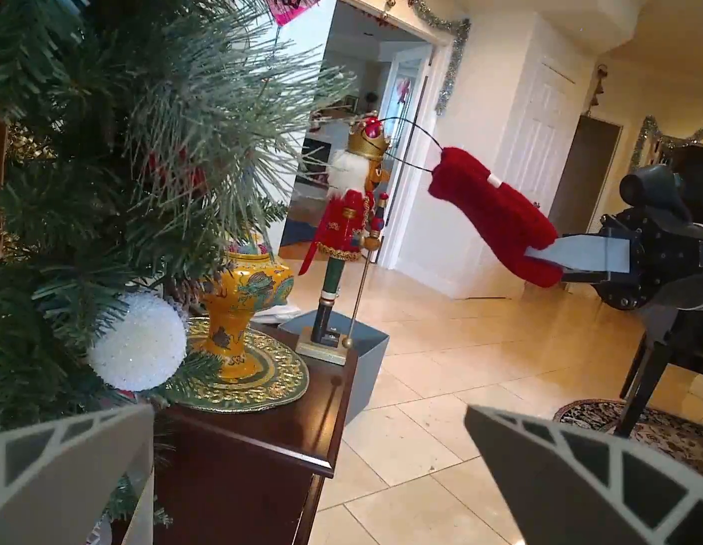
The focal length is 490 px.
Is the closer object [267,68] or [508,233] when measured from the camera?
[267,68]

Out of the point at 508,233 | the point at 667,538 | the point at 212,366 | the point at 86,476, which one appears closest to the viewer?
the point at 667,538

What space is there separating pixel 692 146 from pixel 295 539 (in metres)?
5.456

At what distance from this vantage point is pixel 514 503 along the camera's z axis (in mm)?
89

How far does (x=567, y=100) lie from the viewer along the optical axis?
4.111 m

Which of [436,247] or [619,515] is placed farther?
[436,247]

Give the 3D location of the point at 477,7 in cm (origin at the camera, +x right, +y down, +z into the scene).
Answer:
(103.9, -212.3, 381.4)

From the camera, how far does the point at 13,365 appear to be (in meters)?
0.238

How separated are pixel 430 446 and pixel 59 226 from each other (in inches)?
72.16

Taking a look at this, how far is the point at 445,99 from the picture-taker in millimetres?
4018

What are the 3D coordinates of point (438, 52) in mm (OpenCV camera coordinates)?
(745, -1818, 3982)

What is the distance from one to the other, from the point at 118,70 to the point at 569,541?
24.2 centimetres

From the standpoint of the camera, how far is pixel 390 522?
55.32 inches

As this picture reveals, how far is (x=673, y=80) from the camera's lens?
180.21 inches

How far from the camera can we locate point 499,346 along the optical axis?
10.574 ft

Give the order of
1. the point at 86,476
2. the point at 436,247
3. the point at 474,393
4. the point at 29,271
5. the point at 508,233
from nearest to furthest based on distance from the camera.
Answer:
1. the point at 86,476
2. the point at 29,271
3. the point at 508,233
4. the point at 474,393
5. the point at 436,247

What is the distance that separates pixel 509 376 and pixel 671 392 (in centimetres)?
142.2

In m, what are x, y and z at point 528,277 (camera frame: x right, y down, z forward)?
(0.128, 0.004, 0.353)

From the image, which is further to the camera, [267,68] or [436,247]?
[436,247]

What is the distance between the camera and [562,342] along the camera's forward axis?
3719 millimetres

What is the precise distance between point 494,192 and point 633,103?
18.362ft

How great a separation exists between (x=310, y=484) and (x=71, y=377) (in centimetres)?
31.8

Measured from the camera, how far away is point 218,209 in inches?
10.20
